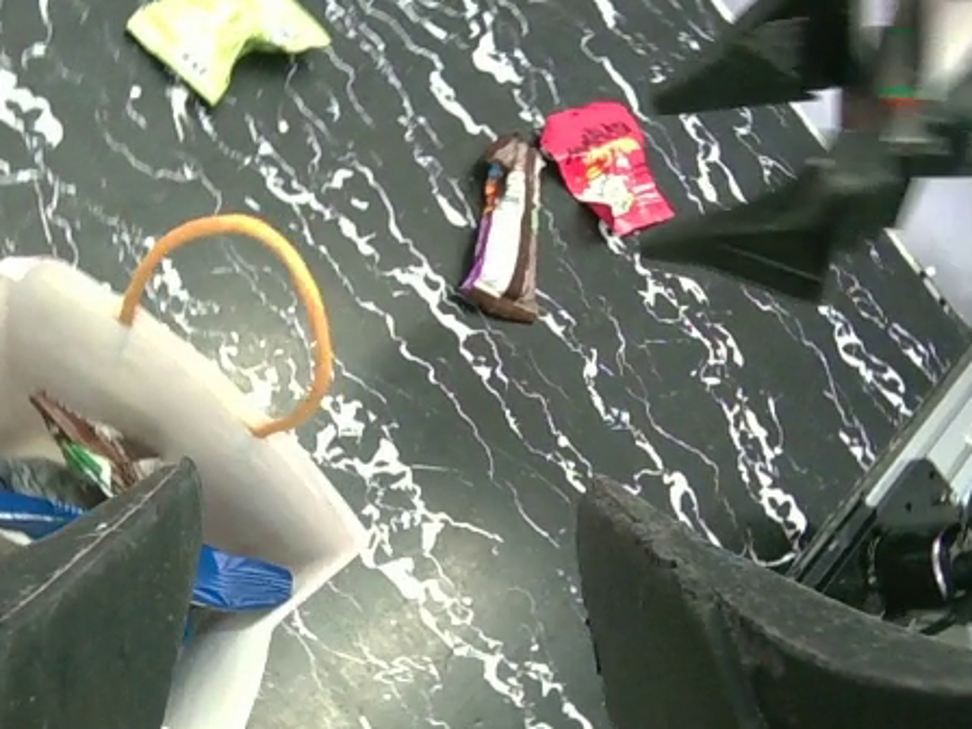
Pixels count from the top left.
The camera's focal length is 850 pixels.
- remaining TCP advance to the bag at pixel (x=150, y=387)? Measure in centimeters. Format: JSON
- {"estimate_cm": 10.9}
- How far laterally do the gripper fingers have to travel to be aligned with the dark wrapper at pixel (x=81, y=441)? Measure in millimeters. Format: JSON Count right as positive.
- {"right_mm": -111}
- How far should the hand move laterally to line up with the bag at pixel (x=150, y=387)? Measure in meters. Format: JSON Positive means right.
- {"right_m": -0.085}
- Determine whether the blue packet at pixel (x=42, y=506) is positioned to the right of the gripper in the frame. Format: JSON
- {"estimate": false}
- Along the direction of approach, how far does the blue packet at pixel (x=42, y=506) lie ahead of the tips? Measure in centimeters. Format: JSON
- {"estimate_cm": 6.6}
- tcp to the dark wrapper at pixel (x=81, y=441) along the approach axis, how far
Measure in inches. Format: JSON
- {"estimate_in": 3.8}
